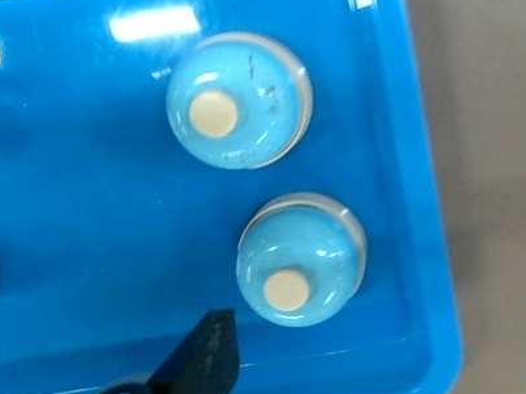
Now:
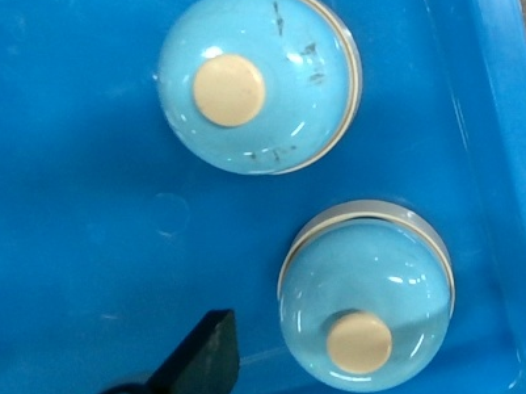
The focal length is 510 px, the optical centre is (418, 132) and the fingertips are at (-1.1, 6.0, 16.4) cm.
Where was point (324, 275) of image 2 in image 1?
[269, 243]
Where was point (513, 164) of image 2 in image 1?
[404, 183]
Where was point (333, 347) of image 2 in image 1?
[270, 292]
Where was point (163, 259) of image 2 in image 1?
[158, 220]
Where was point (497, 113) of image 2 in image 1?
[395, 146]
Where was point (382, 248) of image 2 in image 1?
[310, 227]
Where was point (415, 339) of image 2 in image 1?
[327, 292]
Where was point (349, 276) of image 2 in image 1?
[286, 246]
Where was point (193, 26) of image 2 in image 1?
[194, 67]
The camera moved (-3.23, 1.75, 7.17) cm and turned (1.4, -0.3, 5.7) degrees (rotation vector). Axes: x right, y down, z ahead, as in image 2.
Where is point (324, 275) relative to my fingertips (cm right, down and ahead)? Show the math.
Match in image 1: (269, 243)
Lens distortion: small
Corrected for the turn = (269, 243) rotated by (-1.4, 0.3, -5.7) degrees = (283, 270)
Parallax in x = 283 - 324 = -41 px
Pixels from centre = 283 - 418 = -135 px
Depth = (focal length * move right - pixels from centre * move ahead) / parallax = (510 * (-3.23) - (-135) * 7.17) / (-41) = (-1647.3 - (-967.95)) / (-41) = -679.35 / (-41) = 16.6 cm
Right of the camera = (x - centre x) * depth / focal length = (324 - 418) * 16.6 / 510 = -3.1 cm
Down from the camera = (y - centre y) * depth / focal length = (275 - 132) * 16.6 / 510 = 4.7 cm
From the fingertips = (right, down, depth) - fingertips = (-3.1, 4.7, 16.6) - (-1.1, 6.0, 16.4) = (-2.0, -1.3, 0.2) cm
Between the fingers? maybe
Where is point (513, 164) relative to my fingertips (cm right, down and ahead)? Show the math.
Match in image 1: (404, 183)
Lens distortion: small
Corrected for the turn = (404, 183) rotated by (-1.4, 0.3, -5.7) degrees = (412, 197)
Parallax in x = 412 - 513 = -101 px
Pixels from centre = 412 - 418 = -6 px
Depth = (focal length * move right - pixels from centre * move ahead) / parallax = (510 * (-3.23) - (-6) * 7.17) / (-101) = (-1647.3 - (-43.02)) / (-101) = -1604.28 / (-101) = 15.9 cm
Right of the camera = (x - centre x) * depth / focal length = (513 - 418) * 15.9 / 510 = 3.0 cm
Down from the camera = (y - centre y) * depth / focal length = (164 - 132) * 15.9 / 510 = 1.0 cm
From the fingertips = (right, down, depth) - fingertips = (3.0, 1.0, 15.9) - (-1.1, 6.0, 16.4) = (4.1, -5.0, -0.5) cm
Between the fingers? no
